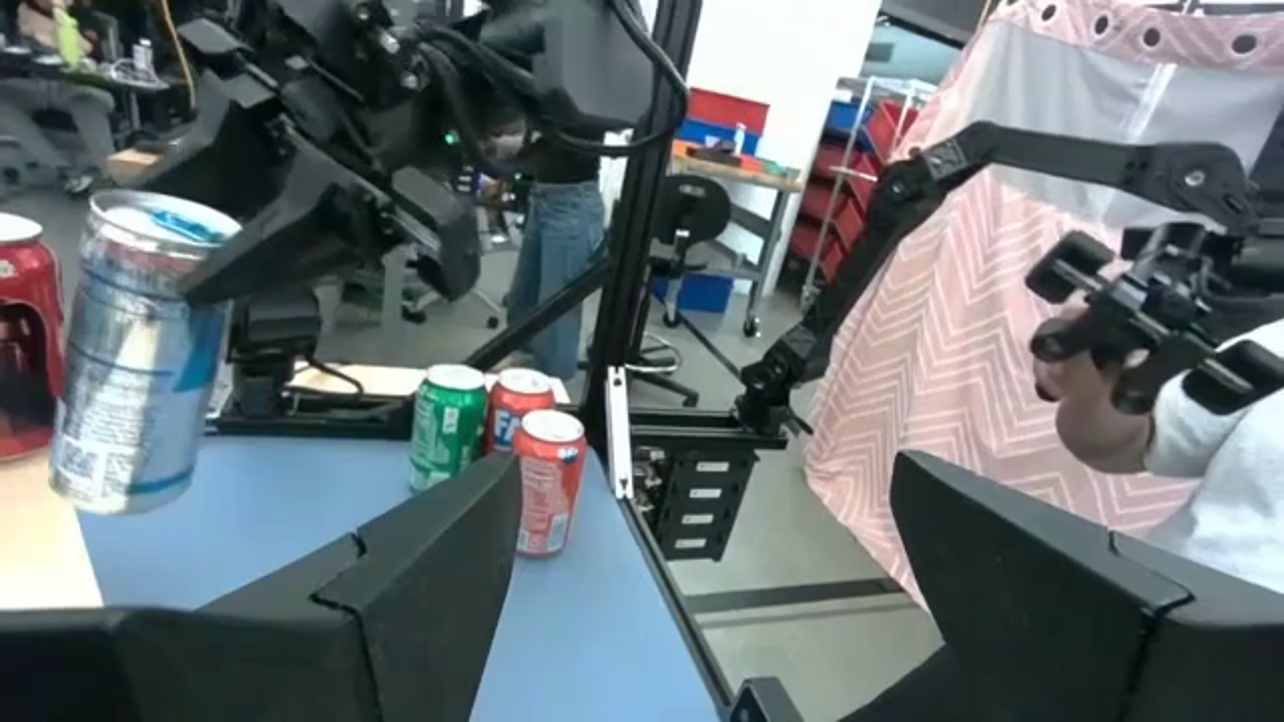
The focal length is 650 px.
Prompt: how long is the can actually, not in the image
Response: 14.3 cm

